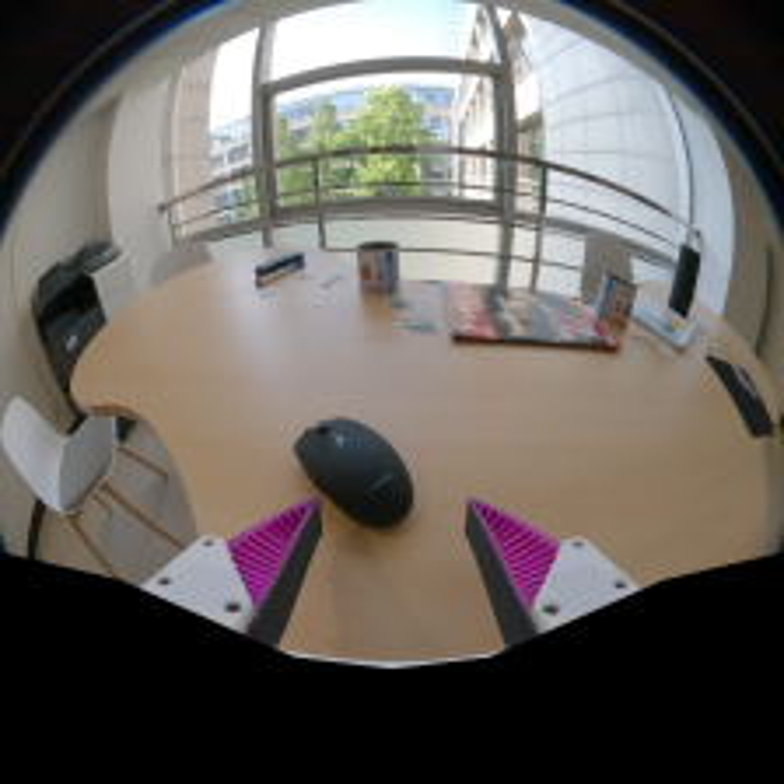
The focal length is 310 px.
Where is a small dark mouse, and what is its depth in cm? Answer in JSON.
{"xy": [362, 470], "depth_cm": 20.0}
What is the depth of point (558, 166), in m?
1.144
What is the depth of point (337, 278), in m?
0.594
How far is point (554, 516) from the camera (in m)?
0.198
